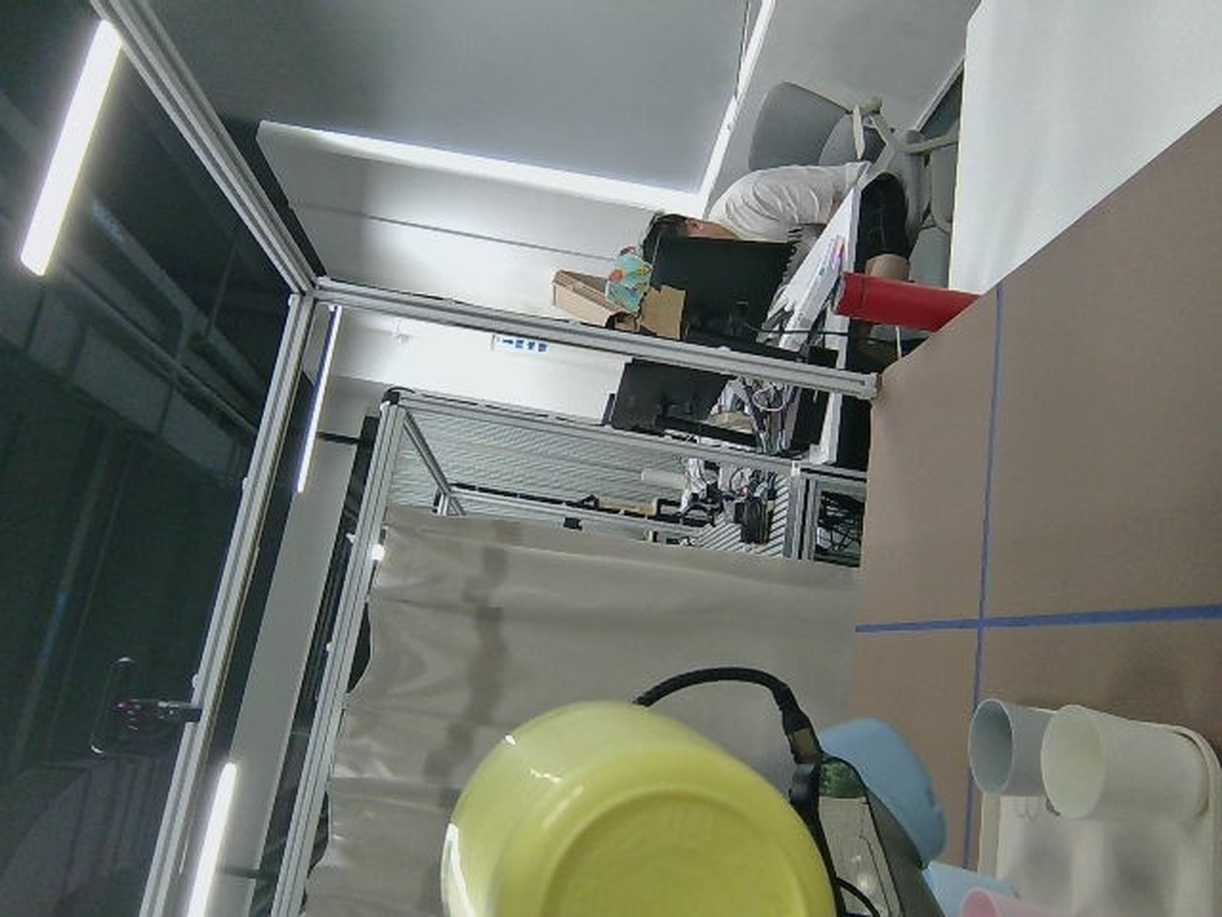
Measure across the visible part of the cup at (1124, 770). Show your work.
True size ≈ 6.5 cm
Edge pixels: (1124, 719), (1124, 818)
Size in pixels = 818 − 719 = 99 px
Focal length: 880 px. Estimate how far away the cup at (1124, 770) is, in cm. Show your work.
Depth = focal length × true size / size in pixels = 880 × 6.5 / 99 = 57.8 cm
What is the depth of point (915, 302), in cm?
125.6
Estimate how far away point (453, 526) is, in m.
1.910
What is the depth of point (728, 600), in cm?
189.6
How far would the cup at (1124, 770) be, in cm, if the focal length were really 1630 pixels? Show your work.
Depth = focal length × true size / size in pixels = 1630 × 6.5 / 99 = 107.0 cm
